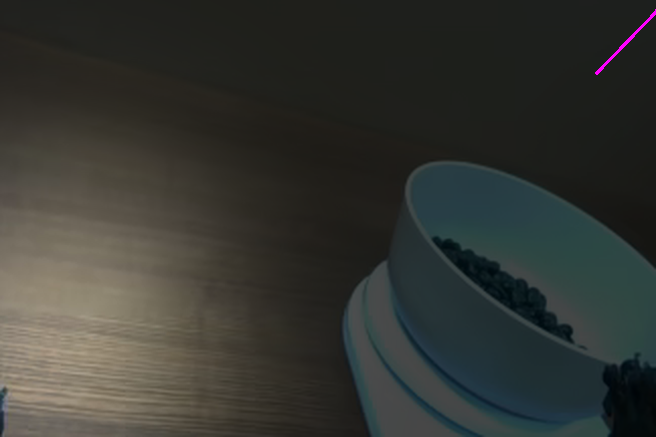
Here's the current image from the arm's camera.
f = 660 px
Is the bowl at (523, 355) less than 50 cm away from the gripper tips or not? Yes.
